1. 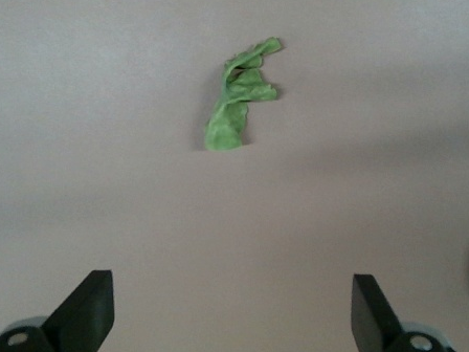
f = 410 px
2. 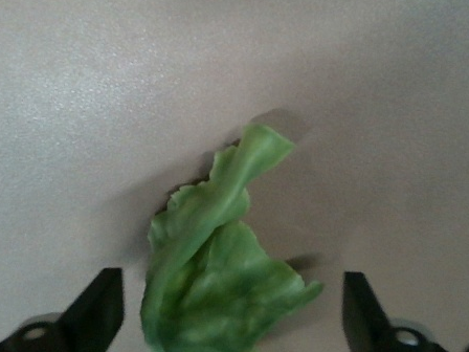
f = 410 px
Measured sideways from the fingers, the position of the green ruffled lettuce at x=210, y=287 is 0.6 cm left.
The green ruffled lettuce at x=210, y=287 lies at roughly 14.1 cm from the camera.
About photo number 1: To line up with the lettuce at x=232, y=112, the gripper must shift left.
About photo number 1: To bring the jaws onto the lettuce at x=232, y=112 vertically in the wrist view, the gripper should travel 6.8 cm up.
